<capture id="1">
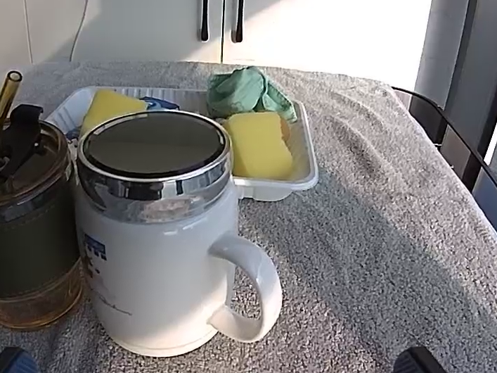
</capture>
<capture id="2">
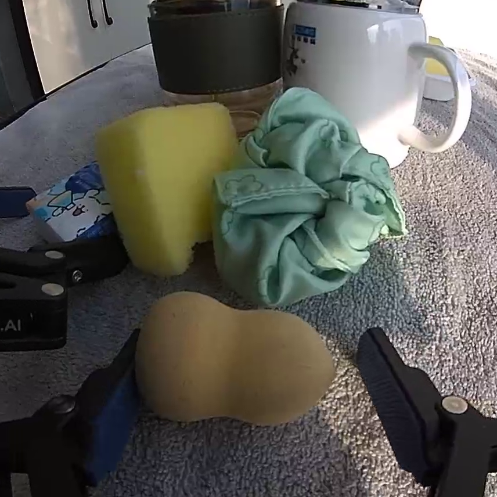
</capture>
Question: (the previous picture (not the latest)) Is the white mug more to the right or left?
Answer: left

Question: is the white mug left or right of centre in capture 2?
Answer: right

